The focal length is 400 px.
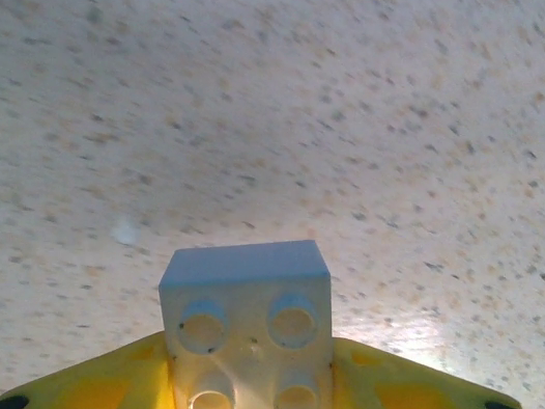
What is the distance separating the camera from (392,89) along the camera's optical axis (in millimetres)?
138

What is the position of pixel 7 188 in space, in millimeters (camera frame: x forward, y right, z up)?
(131, -90, 5)

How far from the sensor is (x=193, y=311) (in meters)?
0.07

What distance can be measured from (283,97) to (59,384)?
0.10 meters

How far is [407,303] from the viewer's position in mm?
151

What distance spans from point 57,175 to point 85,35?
0.05 m

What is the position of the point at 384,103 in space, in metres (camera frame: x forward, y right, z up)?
(0.139, 0.038, 0.034)

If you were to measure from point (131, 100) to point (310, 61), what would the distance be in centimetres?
6.0

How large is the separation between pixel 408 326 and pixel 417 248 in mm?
30

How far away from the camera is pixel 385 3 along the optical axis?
13.4cm

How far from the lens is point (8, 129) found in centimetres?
12.8

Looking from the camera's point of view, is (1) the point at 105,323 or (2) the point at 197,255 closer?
(2) the point at 197,255

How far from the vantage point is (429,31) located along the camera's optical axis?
0.14m

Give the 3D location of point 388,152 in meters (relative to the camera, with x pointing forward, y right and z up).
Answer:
(0.141, 0.040, 0.018)

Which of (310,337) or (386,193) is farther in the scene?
(386,193)

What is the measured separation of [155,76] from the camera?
0.13 meters

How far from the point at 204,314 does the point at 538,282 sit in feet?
0.45

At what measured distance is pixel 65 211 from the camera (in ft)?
0.44

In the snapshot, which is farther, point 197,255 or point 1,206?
point 1,206

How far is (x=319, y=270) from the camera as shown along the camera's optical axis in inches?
3.08

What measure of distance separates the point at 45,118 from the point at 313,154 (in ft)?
0.30
